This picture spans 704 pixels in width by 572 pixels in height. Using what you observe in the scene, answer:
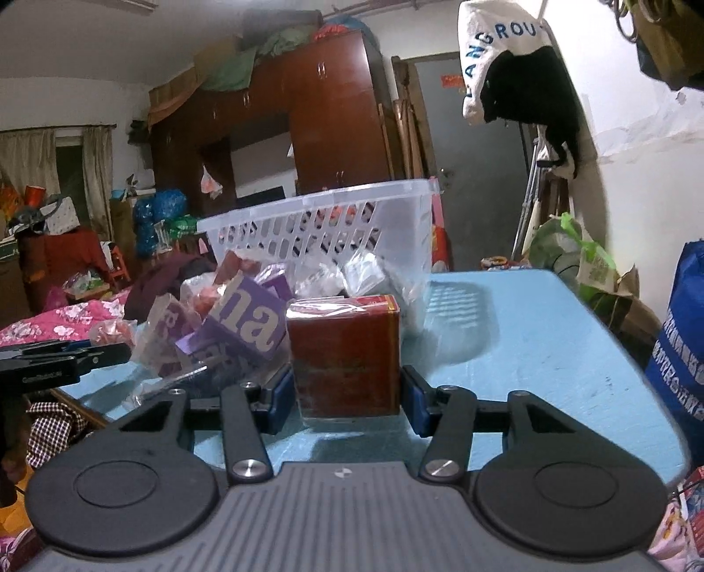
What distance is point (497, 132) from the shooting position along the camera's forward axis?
222.8 cm

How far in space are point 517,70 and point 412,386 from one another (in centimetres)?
135.5

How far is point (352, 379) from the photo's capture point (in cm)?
11.8

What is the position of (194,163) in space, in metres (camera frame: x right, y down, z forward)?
(-1.597, -1.358, 2.943)

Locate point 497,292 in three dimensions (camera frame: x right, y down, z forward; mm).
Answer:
(169, -2, 347)

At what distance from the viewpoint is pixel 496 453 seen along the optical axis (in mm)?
134

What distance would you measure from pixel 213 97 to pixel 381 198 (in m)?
3.294

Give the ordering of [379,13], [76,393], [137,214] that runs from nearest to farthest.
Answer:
[76,393]
[379,13]
[137,214]

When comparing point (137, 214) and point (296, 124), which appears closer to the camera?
point (296, 124)

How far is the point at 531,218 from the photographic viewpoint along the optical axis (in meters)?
1.567

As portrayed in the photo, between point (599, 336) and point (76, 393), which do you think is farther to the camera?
point (76, 393)

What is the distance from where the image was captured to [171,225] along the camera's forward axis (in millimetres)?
2891

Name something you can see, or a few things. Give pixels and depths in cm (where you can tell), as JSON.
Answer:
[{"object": "basket", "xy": [334, 228], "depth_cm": 31.2}, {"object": "blue bag", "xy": [683, 353]}]

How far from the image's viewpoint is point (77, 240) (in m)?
2.315

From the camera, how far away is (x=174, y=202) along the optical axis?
2885 millimetres

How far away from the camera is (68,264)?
2.200 meters

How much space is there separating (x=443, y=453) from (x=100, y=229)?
4022 mm

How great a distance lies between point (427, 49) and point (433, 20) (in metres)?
0.354
